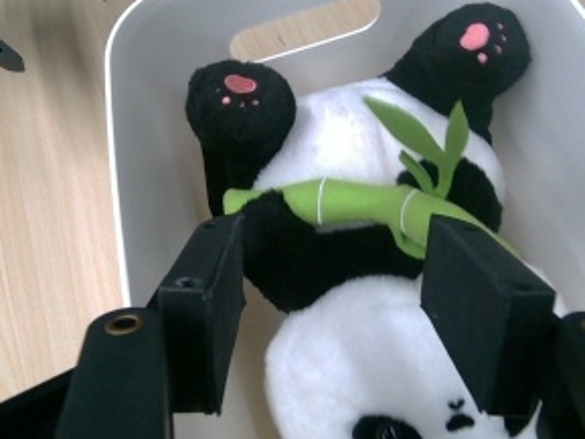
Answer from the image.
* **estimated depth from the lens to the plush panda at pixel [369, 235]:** 18.1 cm
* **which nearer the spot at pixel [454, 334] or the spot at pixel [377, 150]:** The spot at pixel [454, 334]
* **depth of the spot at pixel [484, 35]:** 18.5 cm
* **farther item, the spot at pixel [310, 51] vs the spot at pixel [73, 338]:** The spot at pixel [73, 338]
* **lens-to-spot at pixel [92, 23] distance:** 39.6 cm
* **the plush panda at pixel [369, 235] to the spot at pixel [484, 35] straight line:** 9.8 cm
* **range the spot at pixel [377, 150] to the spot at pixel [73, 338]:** 23.9 cm
